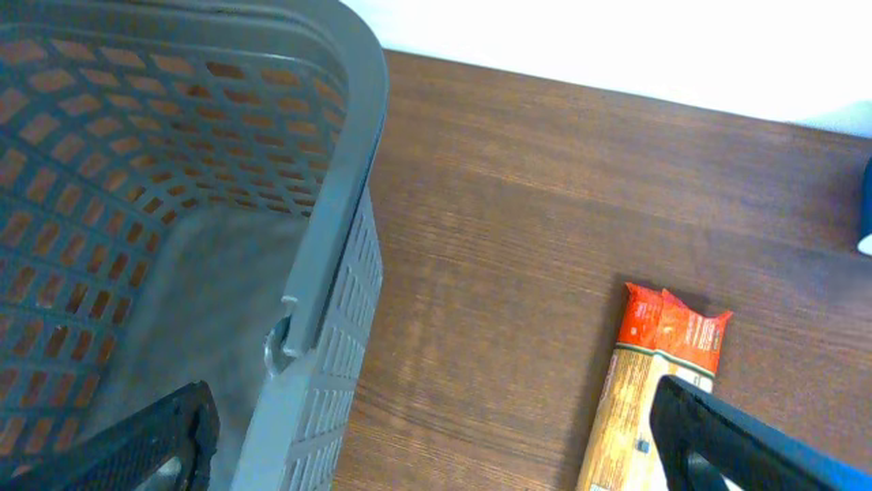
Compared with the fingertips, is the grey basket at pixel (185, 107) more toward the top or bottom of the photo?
Top.
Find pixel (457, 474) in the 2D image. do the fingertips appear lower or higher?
Higher.
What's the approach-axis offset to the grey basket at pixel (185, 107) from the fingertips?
Approximately 256mm.
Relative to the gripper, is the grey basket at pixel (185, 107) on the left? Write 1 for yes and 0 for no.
1
